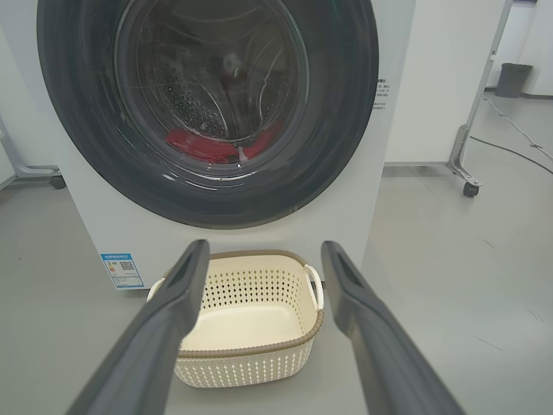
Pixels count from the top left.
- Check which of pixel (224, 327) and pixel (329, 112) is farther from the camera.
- Pixel (224, 327).
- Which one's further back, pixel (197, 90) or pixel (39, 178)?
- Pixel (39, 178).
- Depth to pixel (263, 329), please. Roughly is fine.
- 58 cm.
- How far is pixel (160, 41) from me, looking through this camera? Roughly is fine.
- 46 cm.
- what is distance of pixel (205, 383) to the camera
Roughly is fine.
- 45 cm.
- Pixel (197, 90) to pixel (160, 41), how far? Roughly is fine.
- 9 cm.
